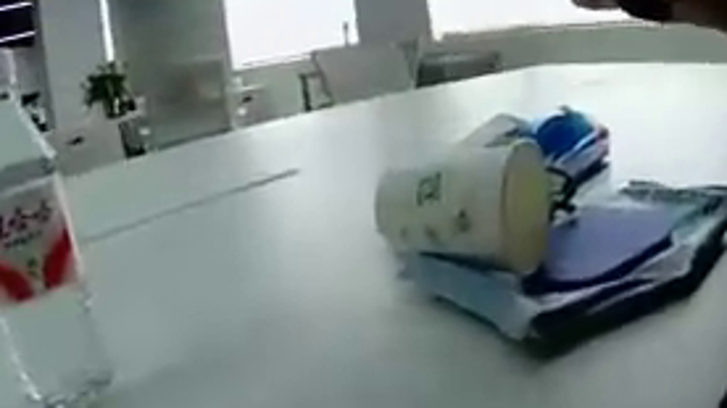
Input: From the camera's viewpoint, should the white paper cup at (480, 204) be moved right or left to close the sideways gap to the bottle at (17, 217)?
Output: left
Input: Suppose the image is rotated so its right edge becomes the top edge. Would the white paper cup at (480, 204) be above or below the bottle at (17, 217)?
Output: above
